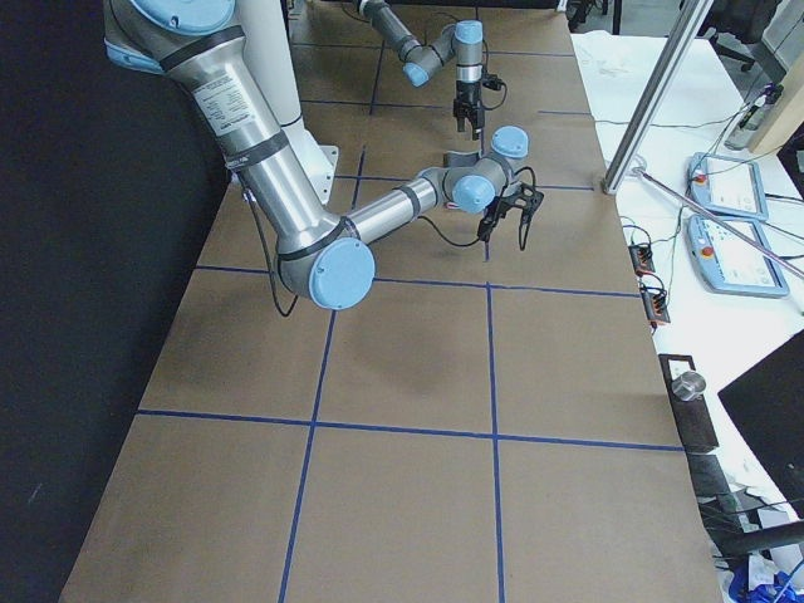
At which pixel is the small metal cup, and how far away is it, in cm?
(690, 386), 108.4 cm
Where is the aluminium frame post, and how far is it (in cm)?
(687, 24), 102.6 cm
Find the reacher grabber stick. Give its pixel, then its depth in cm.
(638, 166), 164.9 cm
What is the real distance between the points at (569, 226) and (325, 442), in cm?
91.4
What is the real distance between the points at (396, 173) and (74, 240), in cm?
90.2
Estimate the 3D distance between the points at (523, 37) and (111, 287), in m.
1.869
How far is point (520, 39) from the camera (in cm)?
198.8
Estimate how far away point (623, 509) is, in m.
0.921
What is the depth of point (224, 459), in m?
0.979
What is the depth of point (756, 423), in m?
0.921
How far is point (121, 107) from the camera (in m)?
1.003
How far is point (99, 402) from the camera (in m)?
1.052
